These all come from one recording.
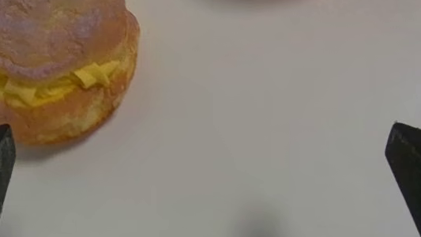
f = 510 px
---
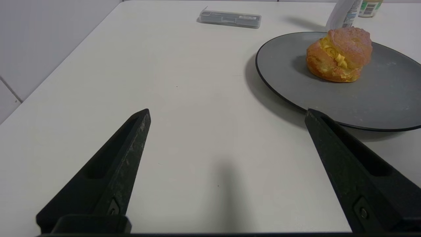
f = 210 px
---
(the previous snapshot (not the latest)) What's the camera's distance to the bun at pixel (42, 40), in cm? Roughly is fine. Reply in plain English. Measured from the camera, the bun at pixel (42, 40) is 17 centimetres away.
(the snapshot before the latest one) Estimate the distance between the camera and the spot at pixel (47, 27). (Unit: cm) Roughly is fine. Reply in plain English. The distance between the lens and the spot at pixel (47, 27) is 17 centimetres.
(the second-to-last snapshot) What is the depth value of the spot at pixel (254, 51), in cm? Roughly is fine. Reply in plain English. Measured from the camera, the spot at pixel (254, 51) is 22 centimetres away.
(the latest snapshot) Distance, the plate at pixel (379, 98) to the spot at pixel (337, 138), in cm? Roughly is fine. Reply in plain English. The distance separating the plate at pixel (379, 98) and the spot at pixel (337, 138) is roughly 23 centimetres.
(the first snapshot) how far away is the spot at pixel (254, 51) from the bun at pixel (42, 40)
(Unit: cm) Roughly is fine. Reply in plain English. The bun at pixel (42, 40) and the spot at pixel (254, 51) sit about 9 centimetres from each other.
